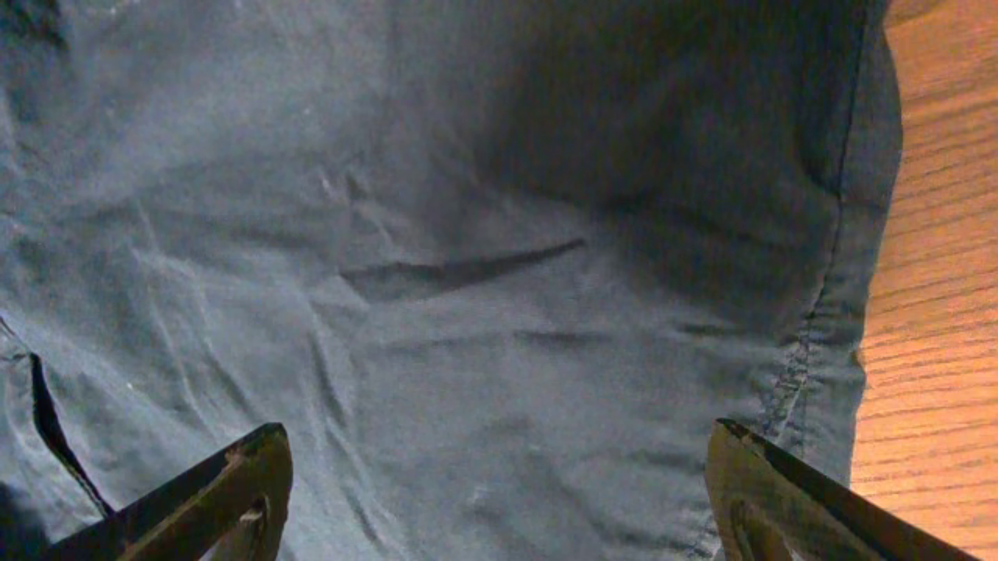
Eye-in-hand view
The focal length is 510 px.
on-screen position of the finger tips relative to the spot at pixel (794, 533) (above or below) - above
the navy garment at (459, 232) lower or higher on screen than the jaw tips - higher
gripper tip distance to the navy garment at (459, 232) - 75 mm
